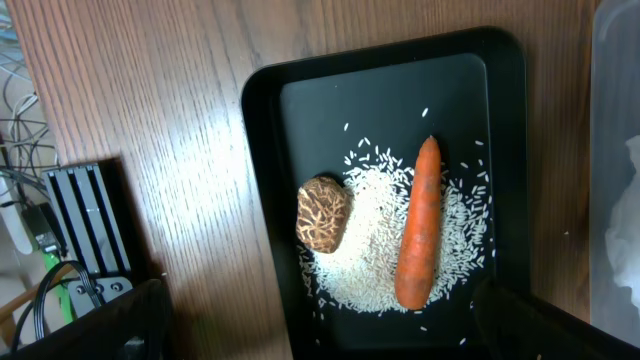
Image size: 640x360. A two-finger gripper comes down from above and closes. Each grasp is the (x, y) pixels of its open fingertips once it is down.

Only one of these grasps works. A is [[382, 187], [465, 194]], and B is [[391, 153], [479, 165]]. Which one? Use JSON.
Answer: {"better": "A", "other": "off_balance"}

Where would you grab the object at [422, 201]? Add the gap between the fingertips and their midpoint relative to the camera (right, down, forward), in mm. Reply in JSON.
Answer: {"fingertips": [[389, 220], [450, 224]], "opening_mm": 48, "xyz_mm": [78, 33, 259]}

